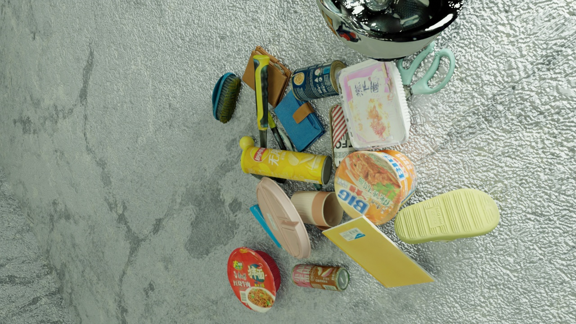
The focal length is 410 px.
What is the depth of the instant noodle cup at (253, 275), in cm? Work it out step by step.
Edge pixels: (253, 249), (254, 310)
Real span parallel to the image plane ≈ 17.6 cm
Span in the image = √((254 - 253)² + (310 - 249)²) = 61 px
Depth = focal length · real span / span in the image = 410 · 17.6 / 61 = 118.3 cm
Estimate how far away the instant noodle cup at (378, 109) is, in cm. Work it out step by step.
Edge pixels: (365, 60), (383, 147)
Real span parallel to the image plane ≈ 17.9 cm
Span in the image = √((383 - 365)² + (147 - 60)²) = 89 px
Depth = focal length · real span / span in the image = 410 · 17.9 / 89 = 82.5 cm
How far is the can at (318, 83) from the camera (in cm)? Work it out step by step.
Edge pixels: (290, 79), (346, 66)
Real span parallel to the image plane ≈ 12.6 cm
Span in the image = √((346 - 290)² + (79 - 66)²) = 57 px
Depth = focal length · real span / span in the image = 410 · 12.6 / 57 = 90.6 cm
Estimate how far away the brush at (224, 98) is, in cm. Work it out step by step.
Edge pixels: (231, 72), (219, 121)
Real span parallel to the image plane ≈ 13.7 cm
Span in the image = √((231 - 219)² + (121 - 72)²) = 50 px
Depth = focal length · real span / span in the image = 410 · 13.7 / 50 = 112.3 cm
